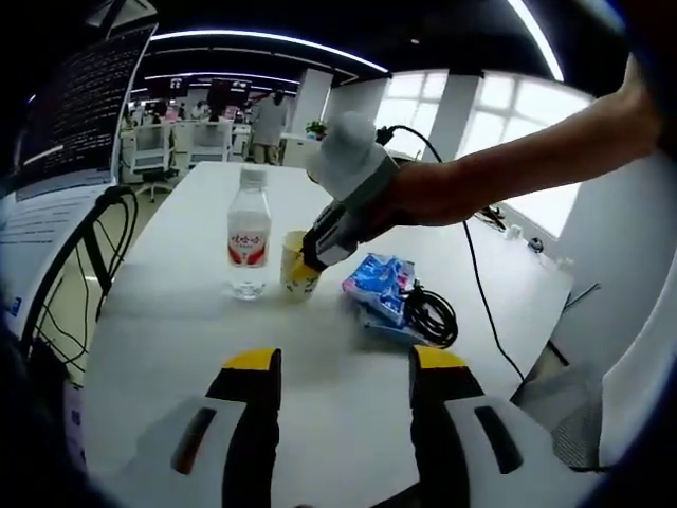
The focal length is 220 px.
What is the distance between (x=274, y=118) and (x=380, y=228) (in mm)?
2828

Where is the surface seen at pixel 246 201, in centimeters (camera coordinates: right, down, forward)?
(-10.7, -5.5, 22.3)

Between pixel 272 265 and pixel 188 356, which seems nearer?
pixel 188 356

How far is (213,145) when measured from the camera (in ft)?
6.50

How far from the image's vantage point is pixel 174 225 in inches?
14.75

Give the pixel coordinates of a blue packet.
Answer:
(378, 286)

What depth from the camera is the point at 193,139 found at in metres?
1.84

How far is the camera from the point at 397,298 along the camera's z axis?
1.138ft

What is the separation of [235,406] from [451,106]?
384.8 centimetres

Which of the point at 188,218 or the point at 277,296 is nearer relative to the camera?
the point at 277,296

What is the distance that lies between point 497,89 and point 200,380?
146.14 inches

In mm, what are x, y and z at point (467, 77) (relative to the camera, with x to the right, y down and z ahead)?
(1852, -2654, 2239)

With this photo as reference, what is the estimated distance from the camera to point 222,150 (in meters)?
2.06

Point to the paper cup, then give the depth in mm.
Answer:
(289, 265), 280 mm

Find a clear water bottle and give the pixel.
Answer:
(250, 235)

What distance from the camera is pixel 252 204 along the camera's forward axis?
0.745 feet

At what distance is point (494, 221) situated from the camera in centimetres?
147.8

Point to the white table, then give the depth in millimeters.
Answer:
(170, 316), 216 millimeters

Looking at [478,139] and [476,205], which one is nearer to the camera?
[476,205]

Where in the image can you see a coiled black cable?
(430, 315)

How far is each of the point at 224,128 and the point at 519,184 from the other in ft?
8.74

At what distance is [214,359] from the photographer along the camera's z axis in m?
0.20
